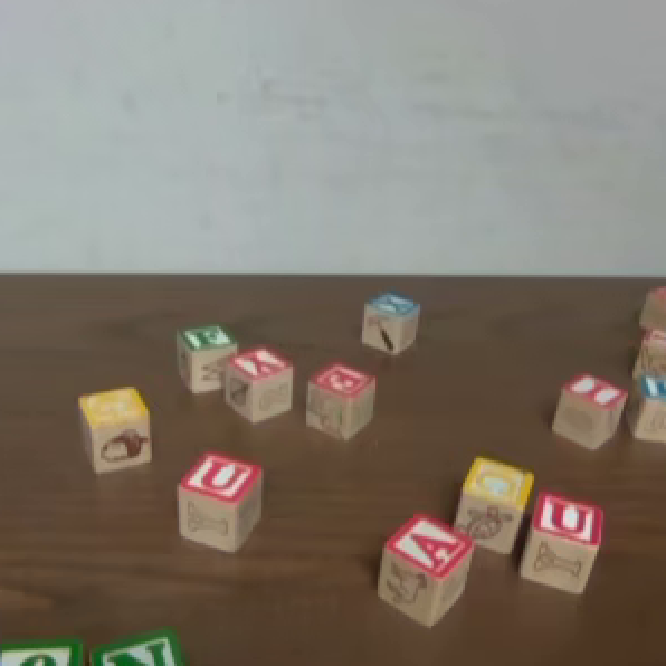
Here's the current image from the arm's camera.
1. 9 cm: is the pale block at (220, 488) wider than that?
No
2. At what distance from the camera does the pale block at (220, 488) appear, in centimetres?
32.8 cm
